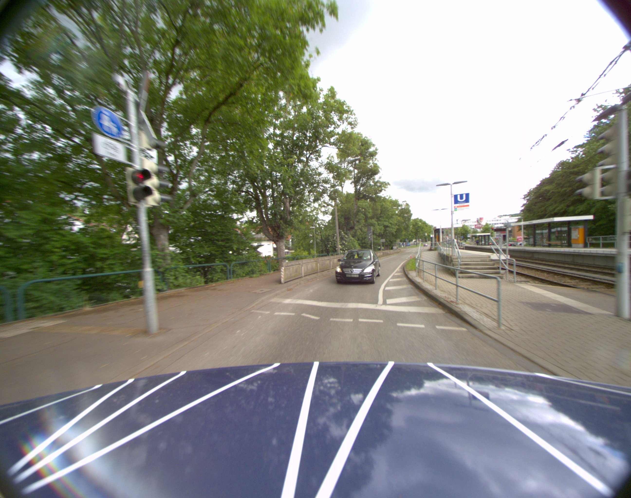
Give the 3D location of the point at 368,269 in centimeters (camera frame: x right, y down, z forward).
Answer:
(246, 83, 1043)

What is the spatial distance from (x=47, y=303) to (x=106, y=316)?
1264mm

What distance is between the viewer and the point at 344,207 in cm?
2623

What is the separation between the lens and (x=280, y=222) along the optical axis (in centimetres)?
1481

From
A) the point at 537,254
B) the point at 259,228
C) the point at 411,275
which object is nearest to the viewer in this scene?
the point at 411,275

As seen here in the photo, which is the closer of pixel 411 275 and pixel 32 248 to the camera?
pixel 32 248

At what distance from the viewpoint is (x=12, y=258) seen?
18.2ft

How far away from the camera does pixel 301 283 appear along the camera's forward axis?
10.3m

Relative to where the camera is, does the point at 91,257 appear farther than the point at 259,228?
No

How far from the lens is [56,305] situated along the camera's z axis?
18.1 ft

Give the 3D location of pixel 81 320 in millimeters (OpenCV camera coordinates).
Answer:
(-5471, 1616, 5155)

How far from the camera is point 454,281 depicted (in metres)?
9.70

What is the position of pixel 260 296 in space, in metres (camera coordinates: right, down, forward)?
(-1.93, 1.55, 7.67)

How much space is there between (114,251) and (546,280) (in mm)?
17843

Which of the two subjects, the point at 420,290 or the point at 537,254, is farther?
the point at 537,254

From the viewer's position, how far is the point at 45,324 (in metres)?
4.96

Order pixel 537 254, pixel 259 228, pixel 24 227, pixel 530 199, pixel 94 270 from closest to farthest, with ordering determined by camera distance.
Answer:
pixel 24 227 < pixel 94 270 < pixel 259 228 < pixel 537 254 < pixel 530 199

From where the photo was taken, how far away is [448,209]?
20.3 m

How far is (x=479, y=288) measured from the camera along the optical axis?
7893 millimetres

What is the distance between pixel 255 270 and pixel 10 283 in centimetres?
756

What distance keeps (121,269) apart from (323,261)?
9.66 metres

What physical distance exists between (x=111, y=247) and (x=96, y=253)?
665mm

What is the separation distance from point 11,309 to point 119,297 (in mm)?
2641
